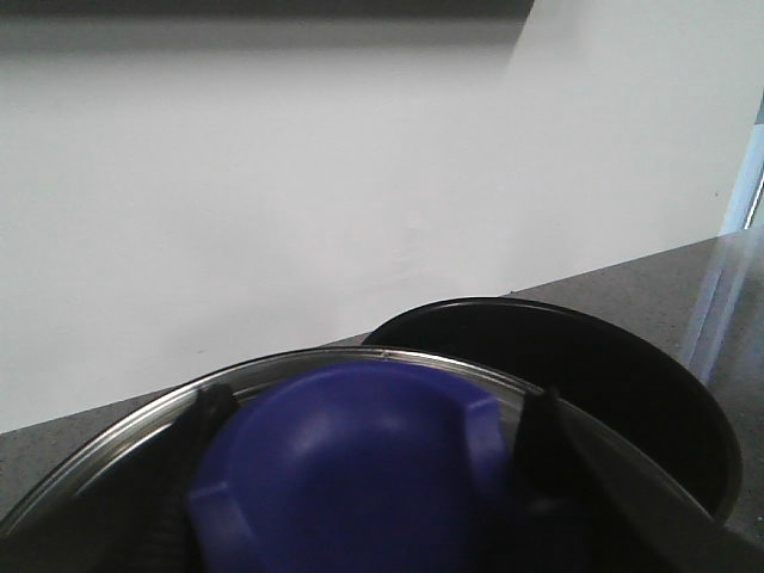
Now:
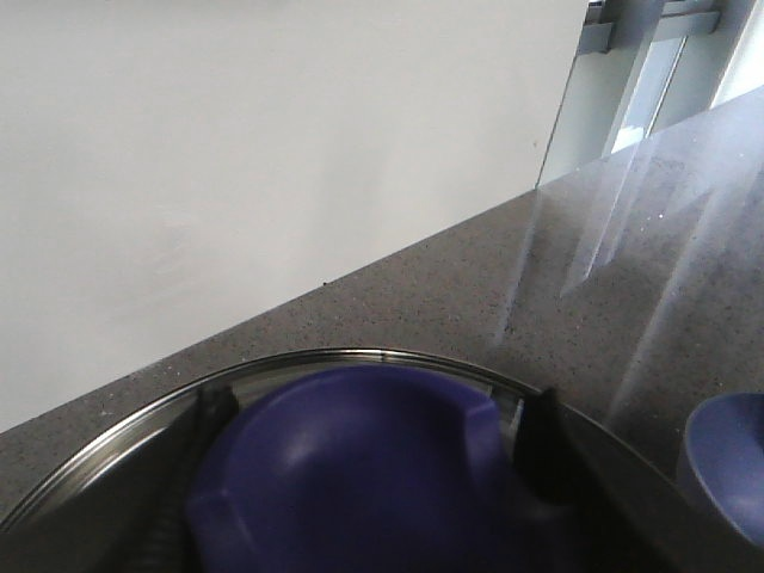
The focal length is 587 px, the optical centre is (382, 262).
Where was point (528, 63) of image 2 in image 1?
[706, 123]
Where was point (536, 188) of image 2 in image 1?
[717, 236]
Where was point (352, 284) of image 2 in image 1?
[535, 295]
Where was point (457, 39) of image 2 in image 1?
[636, 103]
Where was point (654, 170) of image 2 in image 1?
out of view
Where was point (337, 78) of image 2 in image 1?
[534, 131]
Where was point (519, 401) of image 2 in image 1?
on the gripper
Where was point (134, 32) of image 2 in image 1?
[407, 102]
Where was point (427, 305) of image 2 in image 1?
[598, 315]
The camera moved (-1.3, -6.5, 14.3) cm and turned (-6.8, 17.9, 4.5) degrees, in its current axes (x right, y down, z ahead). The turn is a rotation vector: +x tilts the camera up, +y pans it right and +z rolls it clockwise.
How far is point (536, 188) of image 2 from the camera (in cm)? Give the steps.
Same point in image 1: (717, 236)
Lens distortion: small
Corrected for the turn = (717, 236) rotated by (6.8, -17.9, -4.5) degrees = (502, 155)
Shift in x = 502 − 536 = -34 px
Pixels from centre = 502 − 382 = 120 px
Depth = (focal length × move right − pixels from centre × move ahead) ÷ shift = (587 × (-1.3) − 120 × 14.3) ÷ (-34) = (-763.1 − 1716) ÷ (-34) = -2479.1 ÷ (-34) = 72.9 cm
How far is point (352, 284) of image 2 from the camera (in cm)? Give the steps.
Same point in image 1: (535, 295)
Lens distortion: small
Corrected for the turn = (535, 295) rotated by (6.8, -17.9, -4.5) degrees = (348, 220)
Shift in y = 220 − 284 = -64 px
Pixels from centre = 220 − 262 = -42 px
Depth = (focal length × move down − pixels from centre × move ahead) ÷ shift = (587 × (-6.5) − (-42) × 14.3) ÷ (-64) = (-3815.5 − (-600.6)) ÷ (-64) = -3214.9 ÷ (-64) = 50.2 cm
